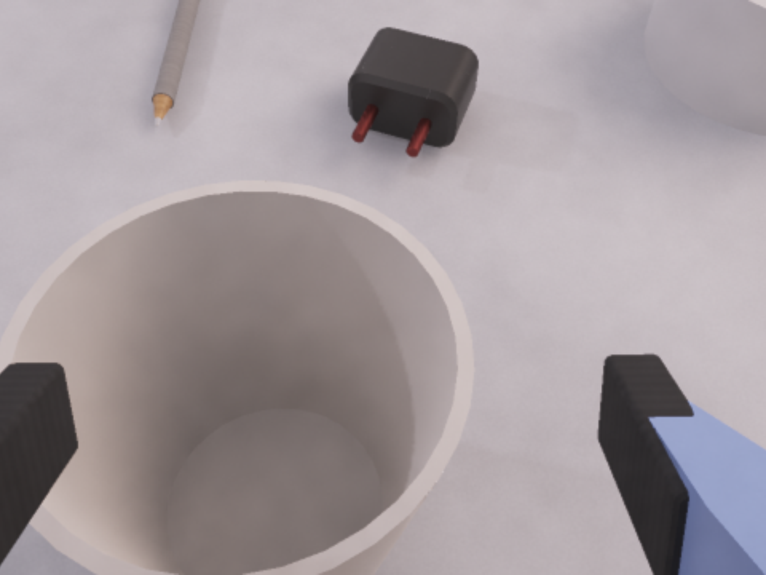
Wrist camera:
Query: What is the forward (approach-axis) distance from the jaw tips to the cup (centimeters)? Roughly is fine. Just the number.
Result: 8
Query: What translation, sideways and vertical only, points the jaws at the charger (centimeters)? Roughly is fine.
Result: 1 right / 2 up
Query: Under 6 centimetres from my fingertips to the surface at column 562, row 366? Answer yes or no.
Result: No.
